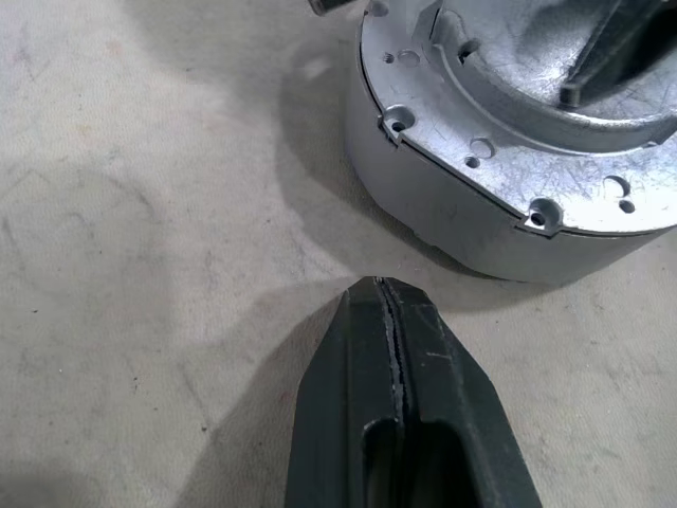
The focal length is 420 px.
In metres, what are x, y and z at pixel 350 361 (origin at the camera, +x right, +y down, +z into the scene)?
(0.002, 0.016, 0.065)

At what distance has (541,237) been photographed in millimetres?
87

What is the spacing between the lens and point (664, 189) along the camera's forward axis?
87 mm

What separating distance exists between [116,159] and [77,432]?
0.07 meters

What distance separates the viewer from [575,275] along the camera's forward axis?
3.97 inches

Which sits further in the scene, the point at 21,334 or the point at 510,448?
the point at 21,334

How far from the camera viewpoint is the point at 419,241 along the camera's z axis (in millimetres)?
113

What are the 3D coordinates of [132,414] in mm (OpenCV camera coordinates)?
(-44, 34, 89)

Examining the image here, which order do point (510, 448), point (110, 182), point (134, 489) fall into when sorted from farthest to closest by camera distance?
point (110, 182) > point (134, 489) > point (510, 448)

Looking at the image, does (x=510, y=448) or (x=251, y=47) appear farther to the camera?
(x=251, y=47)

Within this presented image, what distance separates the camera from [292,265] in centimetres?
10.7

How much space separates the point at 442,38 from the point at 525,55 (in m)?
0.02

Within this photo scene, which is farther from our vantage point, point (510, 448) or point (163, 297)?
point (163, 297)

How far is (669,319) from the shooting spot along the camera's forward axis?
0.11m

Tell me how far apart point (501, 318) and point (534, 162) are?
0.130 ft

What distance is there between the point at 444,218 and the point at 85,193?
94mm

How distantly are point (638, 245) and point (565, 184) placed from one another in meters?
0.02

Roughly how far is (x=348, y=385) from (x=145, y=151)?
93 mm

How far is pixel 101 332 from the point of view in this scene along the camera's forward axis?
96 millimetres

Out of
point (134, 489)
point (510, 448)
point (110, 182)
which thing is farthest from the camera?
point (110, 182)

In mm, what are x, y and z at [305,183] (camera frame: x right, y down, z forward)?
(-9, -20, 117)

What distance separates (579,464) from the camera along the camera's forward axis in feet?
0.30

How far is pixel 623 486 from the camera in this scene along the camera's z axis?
91mm
